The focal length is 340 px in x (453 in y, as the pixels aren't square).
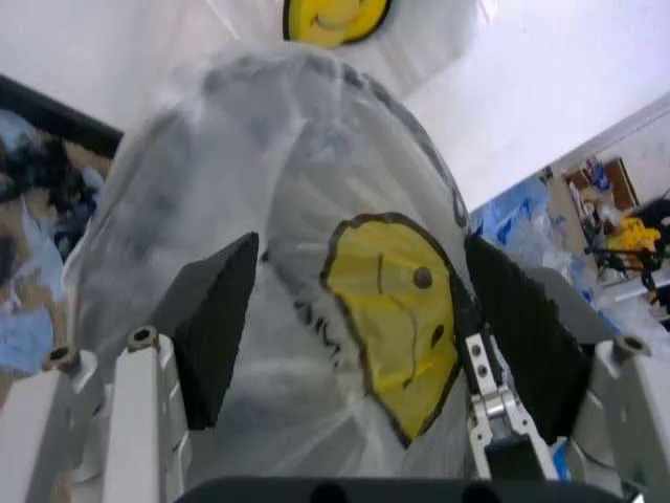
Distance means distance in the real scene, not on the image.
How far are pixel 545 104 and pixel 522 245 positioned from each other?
57.3 centimetres

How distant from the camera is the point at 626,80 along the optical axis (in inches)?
19.94

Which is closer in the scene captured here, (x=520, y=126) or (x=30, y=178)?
(x=30, y=178)

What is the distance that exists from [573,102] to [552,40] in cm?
13.0

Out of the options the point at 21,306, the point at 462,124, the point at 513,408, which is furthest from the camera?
the point at 462,124

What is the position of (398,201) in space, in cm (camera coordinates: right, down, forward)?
(4.1, -2.6, 21.8)

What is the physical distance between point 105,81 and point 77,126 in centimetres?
8.1

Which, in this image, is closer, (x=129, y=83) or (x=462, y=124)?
(x=129, y=83)

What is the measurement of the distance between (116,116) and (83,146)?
69 millimetres

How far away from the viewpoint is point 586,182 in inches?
135.52

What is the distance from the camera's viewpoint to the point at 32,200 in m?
0.424

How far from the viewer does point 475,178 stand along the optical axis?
2.157ft

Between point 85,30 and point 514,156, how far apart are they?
2.165 ft

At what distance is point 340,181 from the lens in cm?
20.2

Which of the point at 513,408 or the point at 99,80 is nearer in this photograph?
the point at 513,408

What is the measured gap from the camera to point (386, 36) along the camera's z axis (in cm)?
39.1

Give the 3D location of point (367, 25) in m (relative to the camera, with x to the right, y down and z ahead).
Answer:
(0.037, -0.193, 0.379)

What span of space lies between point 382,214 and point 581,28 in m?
0.409

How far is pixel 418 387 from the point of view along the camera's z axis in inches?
8.27

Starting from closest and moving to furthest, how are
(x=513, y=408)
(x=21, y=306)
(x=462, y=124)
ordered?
1. (x=513, y=408)
2. (x=21, y=306)
3. (x=462, y=124)

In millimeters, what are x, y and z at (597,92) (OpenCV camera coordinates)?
(405, -188, 521)

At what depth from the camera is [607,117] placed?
1.863 feet

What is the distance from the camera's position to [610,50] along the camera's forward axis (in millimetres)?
463
